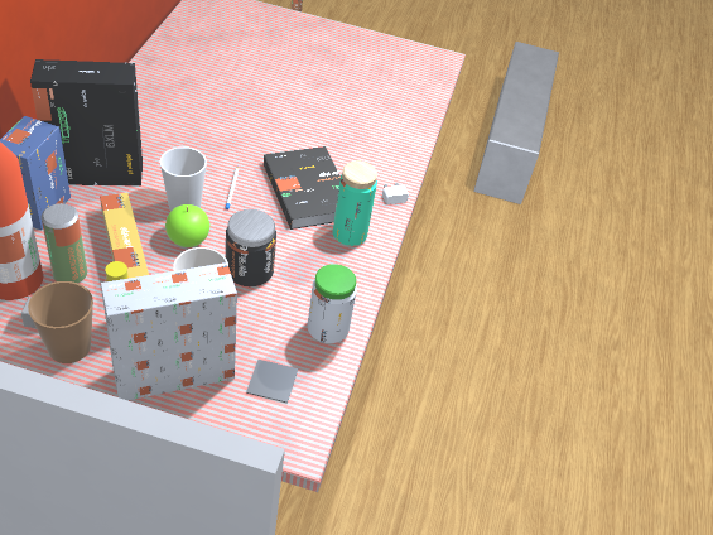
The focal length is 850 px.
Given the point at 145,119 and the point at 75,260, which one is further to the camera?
the point at 145,119

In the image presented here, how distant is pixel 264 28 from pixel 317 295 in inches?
34.94

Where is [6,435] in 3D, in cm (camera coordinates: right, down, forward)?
(-25.9, 12.5, 63.3)

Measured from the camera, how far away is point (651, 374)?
2526mm

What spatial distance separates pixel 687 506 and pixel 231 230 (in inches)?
61.18

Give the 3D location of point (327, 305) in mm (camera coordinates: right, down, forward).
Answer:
(-43, 57, 1266)

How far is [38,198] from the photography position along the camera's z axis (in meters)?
1.382

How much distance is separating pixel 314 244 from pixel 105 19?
0.661m

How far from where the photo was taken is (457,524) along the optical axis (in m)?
2.119

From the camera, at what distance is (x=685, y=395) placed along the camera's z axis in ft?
8.158

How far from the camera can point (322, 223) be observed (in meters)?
1.516

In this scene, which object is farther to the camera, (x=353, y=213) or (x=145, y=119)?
(x=145, y=119)

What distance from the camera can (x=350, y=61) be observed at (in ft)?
6.155

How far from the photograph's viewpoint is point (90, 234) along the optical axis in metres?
1.433

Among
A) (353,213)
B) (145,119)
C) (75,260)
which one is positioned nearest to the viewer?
(75,260)

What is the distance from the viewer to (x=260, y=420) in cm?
122.6

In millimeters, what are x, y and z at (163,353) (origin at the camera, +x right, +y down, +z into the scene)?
(-265, 119, 1170)

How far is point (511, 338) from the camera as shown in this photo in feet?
8.374

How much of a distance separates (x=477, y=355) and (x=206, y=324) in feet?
4.792

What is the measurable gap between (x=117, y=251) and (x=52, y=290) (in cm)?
15.6

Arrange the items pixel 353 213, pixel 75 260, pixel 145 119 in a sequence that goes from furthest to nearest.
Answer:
pixel 145 119 → pixel 353 213 → pixel 75 260

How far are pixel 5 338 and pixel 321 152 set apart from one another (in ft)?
2.152

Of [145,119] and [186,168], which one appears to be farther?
[145,119]
